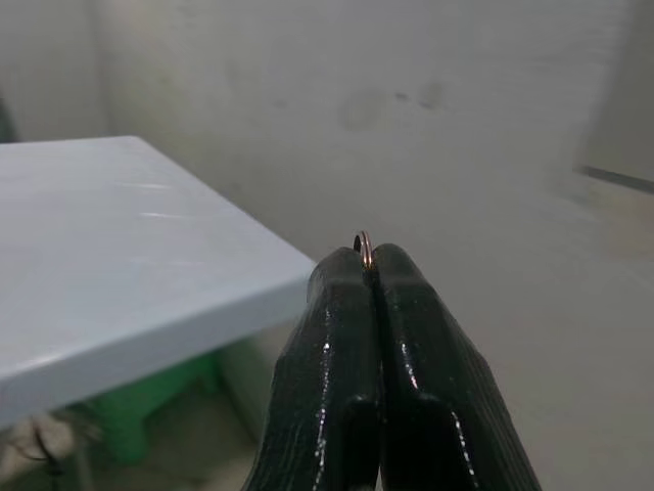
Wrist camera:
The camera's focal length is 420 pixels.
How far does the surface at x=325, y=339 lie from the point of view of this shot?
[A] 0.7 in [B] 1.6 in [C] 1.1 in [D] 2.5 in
[D] 2.5 in
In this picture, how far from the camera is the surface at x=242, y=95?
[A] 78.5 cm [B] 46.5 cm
[A] 78.5 cm
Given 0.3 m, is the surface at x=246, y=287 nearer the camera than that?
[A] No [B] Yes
[A] No
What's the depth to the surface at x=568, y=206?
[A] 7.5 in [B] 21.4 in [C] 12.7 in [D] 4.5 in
[C] 12.7 in
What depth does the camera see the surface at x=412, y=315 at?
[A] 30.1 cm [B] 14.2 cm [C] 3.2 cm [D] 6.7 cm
[D] 6.7 cm
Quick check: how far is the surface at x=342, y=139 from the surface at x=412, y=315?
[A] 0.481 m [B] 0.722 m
[A] 0.481 m
